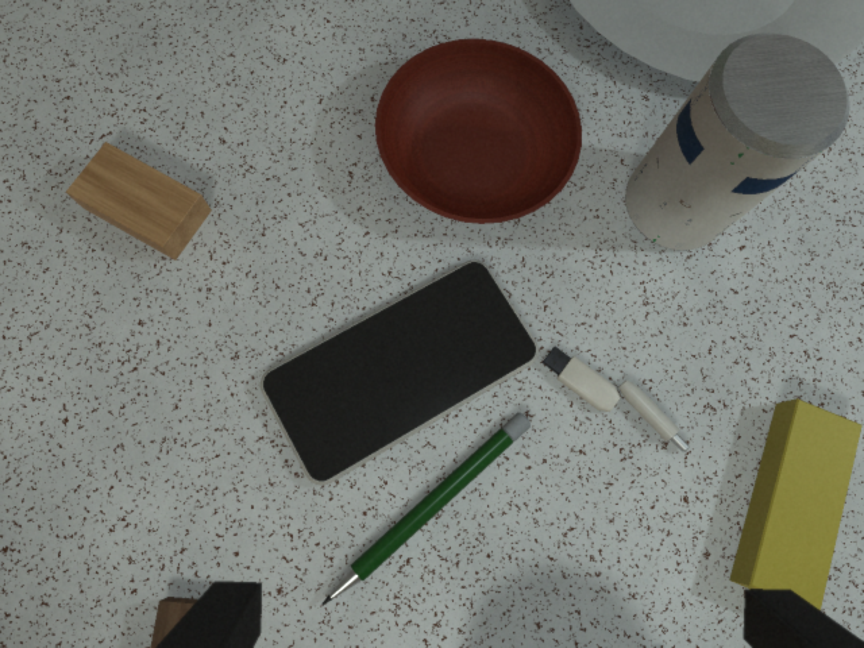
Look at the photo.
For the fingers to point right at the phone located at (397, 370), the wrist-cam view says move up.
The block located at (139, 200) lies ahead of the gripper tips, along the gripper axis, by 24 cm.
The z-distance from the camera to the pen located at (431, 504) is 34 cm.
Measured in the wrist cam image, the block located at (139, 200)'s vertical distance from the end effector's aim line is 13 cm up.
